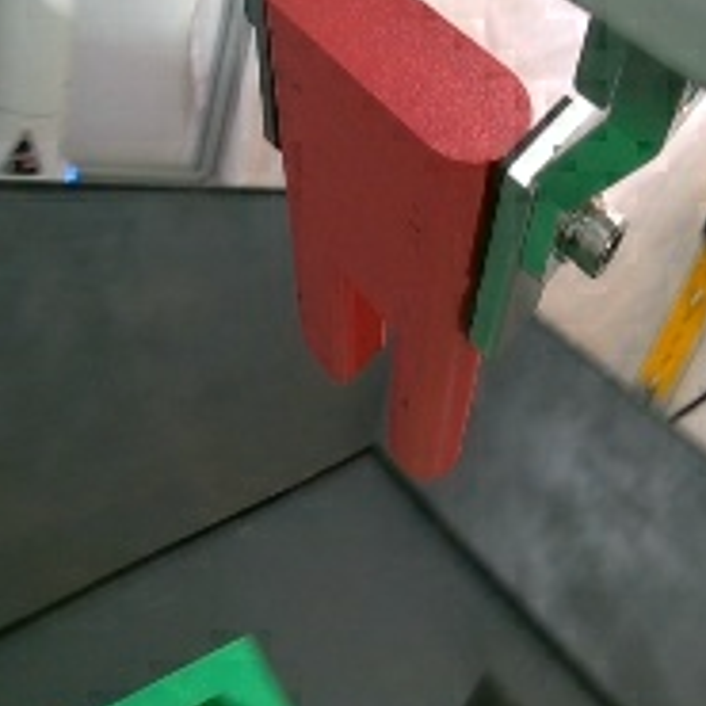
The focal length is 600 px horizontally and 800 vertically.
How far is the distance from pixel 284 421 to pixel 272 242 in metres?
0.13

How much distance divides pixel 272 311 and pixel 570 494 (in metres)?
0.32

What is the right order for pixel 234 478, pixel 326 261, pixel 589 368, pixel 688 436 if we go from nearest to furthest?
pixel 326 261, pixel 234 478, pixel 688 436, pixel 589 368

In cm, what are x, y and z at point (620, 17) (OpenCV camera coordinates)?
(2.9, -2.7, 6.4)

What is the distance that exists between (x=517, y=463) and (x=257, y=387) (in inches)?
10.49

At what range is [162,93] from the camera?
1027mm

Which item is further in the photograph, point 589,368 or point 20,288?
point 589,368

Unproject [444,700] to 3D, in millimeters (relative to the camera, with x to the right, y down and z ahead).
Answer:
(70, 199, 461)

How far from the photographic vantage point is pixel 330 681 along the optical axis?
435 mm

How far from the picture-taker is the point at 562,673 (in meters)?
0.53

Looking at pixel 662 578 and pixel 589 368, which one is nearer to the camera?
pixel 662 578

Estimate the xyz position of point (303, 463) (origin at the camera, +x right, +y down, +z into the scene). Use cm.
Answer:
(-4.7, 7.8, 56.5)

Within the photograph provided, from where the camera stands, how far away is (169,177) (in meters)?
1.04

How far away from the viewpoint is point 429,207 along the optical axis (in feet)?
0.35

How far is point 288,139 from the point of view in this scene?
0.14m

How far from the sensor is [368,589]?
51.0cm

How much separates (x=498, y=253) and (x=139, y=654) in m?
0.37

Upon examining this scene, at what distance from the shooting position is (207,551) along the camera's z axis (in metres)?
0.47

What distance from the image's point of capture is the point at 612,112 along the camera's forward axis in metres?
0.08

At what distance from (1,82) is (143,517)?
309 mm

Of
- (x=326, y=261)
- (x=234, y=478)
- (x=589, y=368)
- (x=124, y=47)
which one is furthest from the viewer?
(x=124, y=47)

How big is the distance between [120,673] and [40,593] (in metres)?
0.06

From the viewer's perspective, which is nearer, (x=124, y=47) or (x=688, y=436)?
(x=688, y=436)
